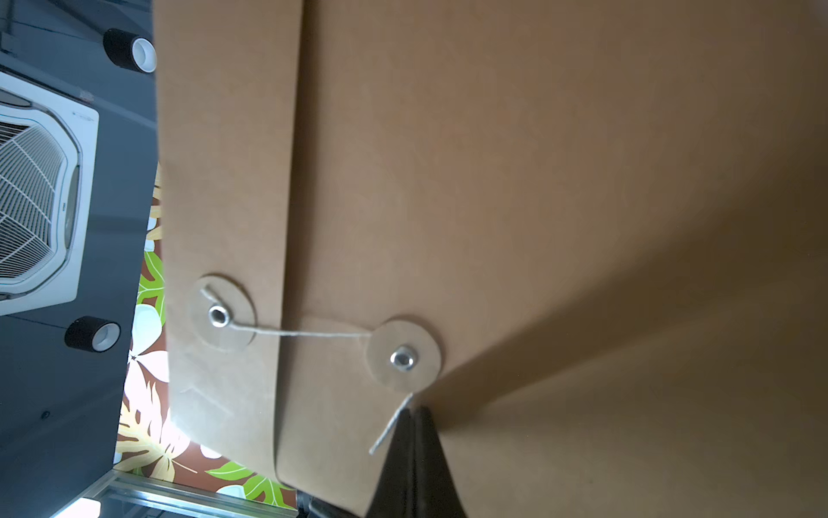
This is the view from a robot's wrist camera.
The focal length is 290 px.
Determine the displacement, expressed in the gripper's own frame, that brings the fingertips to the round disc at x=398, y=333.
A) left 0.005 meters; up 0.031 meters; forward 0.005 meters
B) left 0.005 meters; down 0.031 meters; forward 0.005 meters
A)
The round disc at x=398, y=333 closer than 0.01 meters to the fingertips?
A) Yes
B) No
B)
